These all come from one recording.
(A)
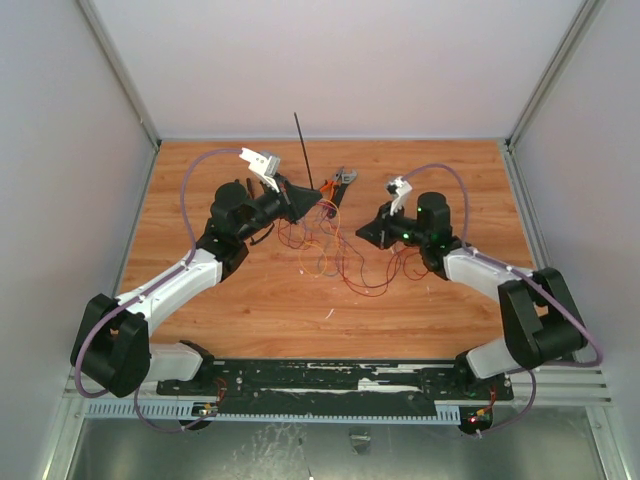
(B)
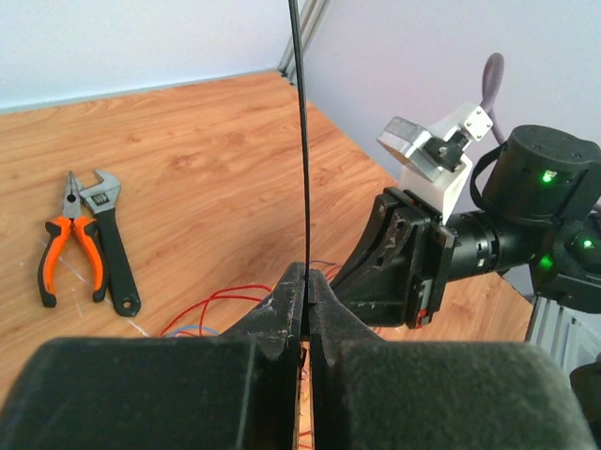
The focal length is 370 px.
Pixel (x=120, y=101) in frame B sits 540 mm from the camera.
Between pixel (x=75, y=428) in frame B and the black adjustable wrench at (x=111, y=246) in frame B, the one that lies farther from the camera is the black adjustable wrench at (x=111, y=246) in frame B.
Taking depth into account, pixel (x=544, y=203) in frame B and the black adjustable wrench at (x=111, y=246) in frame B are 405 mm apart.
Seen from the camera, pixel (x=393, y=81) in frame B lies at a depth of 734 mm.
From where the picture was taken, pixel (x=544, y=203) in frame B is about 268 mm away.
